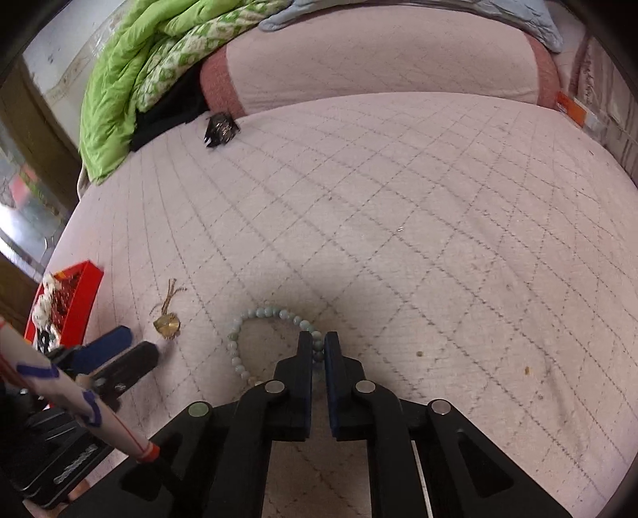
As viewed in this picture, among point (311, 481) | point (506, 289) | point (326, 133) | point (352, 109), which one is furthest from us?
point (352, 109)

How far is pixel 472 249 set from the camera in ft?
0.46

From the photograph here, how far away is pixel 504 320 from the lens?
0.11m

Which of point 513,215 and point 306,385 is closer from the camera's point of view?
point 306,385

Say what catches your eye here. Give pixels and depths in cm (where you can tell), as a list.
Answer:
- pendant (168, 325): 16.0 cm
- pale green bead bracelet (259, 313)

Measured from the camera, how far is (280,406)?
0.07 metres

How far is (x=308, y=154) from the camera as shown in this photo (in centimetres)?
23.6

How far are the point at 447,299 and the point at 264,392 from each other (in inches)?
4.49

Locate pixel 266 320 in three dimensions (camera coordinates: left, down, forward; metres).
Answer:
(0.031, 0.028, 0.152)

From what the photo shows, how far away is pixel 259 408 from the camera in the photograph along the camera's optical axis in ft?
0.22

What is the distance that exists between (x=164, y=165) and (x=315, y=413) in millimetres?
449

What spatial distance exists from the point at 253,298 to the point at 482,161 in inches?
9.58

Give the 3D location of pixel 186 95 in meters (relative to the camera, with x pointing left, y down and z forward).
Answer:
(0.301, -0.422, 0.398)

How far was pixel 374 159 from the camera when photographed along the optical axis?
0.21 meters

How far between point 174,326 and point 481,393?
0.683 feet

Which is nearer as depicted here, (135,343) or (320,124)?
(135,343)

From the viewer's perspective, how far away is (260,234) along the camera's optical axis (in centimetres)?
19.1

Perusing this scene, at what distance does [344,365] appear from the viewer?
93 millimetres
